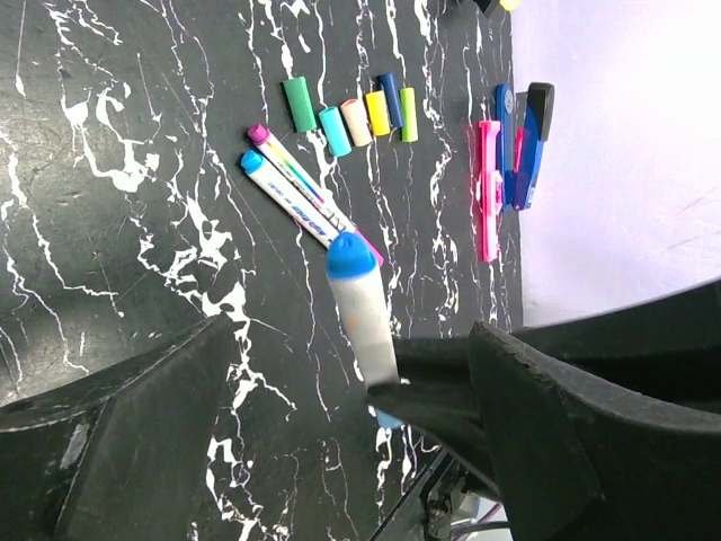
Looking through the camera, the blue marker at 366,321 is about 12.5 cm away.
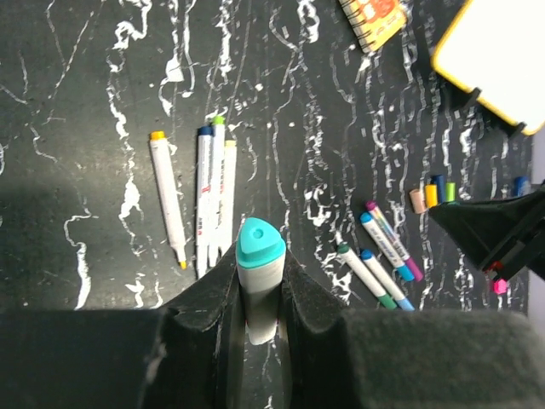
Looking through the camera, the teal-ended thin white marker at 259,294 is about 10.7 cm away.
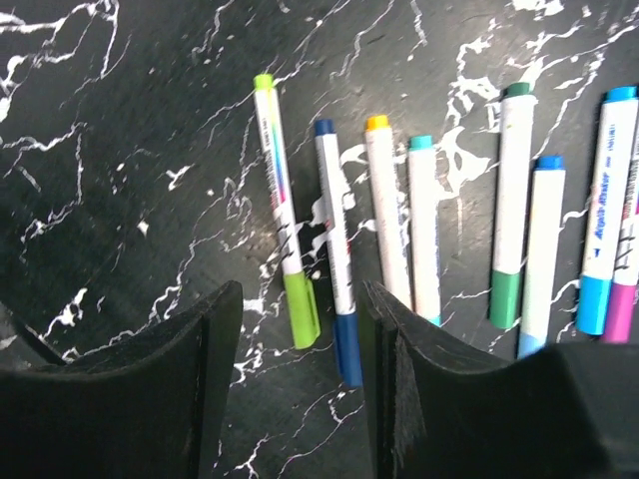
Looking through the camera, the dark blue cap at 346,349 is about 21.1 cm away.
